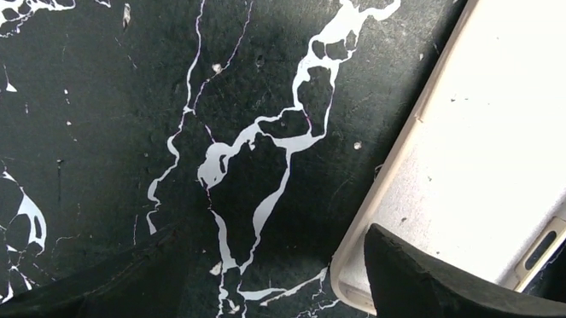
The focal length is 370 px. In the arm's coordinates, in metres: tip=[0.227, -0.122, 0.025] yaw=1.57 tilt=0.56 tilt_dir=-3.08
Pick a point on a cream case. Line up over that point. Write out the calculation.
Cream case: at (482, 133)
Going straight down, the gripper lands at: (277, 222)
Gap right in the picture ≈ 0.077 m
Gap up in the picture ≈ 0.041 m
Picture right, in the arm's axes = (cos(yaw), sin(yaw)) = (cos(1.57), sin(1.57)) = (0.001, 1.000)
Picture up, in the arm's axes = (-sin(yaw), cos(yaw)) = (-1.000, 0.001)
Move = gap right × picture right + gap up × picture up = 0.077 × (0.001, 1.000) + 0.041 × (-1.000, 0.001) = (-0.041, 0.077) m
Target = tip + move = (0.227, -0.122) + (-0.041, 0.077) = (0.186, -0.045) m
Distance to move = √((-0.041)² + 0.077²) = 0.087 m
Lined up before moving (within 0.02 m)? 0.087 ≥ 0.02, so no
